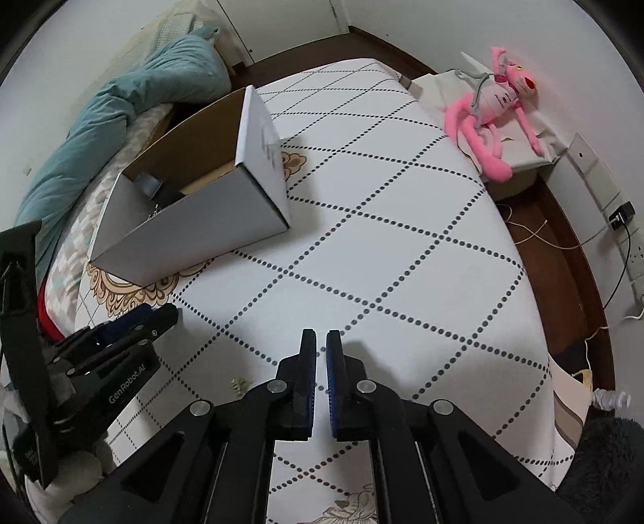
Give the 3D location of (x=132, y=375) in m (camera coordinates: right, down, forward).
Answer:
(-0.099, 0.053, 0.095)

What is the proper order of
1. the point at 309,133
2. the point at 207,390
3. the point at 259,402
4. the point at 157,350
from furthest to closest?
the point at 309,133 → the point at 157,350 → the point at 207,390 → the point at 259,402

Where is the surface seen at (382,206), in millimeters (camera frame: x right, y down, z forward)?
(44, -47, 168)

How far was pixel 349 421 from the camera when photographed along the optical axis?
0.225 ft

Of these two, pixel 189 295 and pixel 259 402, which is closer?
pixel 259 402

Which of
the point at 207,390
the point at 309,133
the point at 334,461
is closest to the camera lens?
the point at 334,461

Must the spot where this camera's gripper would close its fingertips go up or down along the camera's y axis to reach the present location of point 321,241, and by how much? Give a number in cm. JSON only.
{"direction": "up", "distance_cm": 5.9}

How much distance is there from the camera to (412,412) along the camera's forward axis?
70 millimetres

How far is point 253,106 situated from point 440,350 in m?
0.212

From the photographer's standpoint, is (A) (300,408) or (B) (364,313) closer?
(A) (300,408)

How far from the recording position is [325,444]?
124 mm

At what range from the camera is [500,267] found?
128 millimetres

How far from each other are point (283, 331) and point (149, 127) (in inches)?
32.16

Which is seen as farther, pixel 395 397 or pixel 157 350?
pixel 157 350

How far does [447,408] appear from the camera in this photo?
2.52 inches

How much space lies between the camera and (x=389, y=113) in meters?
0.201

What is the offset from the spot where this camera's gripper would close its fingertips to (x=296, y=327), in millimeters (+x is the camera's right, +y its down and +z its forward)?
(-16, -3, 26)

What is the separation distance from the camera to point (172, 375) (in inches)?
6.68

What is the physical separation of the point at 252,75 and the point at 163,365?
6.644 ft

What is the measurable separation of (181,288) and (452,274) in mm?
213

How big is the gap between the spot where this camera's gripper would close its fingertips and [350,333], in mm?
23

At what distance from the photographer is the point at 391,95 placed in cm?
21.2

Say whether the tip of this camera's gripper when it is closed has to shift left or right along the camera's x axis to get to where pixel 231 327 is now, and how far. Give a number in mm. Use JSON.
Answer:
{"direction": "left", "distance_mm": 65}

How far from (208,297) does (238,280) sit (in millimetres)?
31

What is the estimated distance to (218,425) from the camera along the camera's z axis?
0.211ft

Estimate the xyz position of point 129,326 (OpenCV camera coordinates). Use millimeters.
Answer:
(-155, 42, 154)
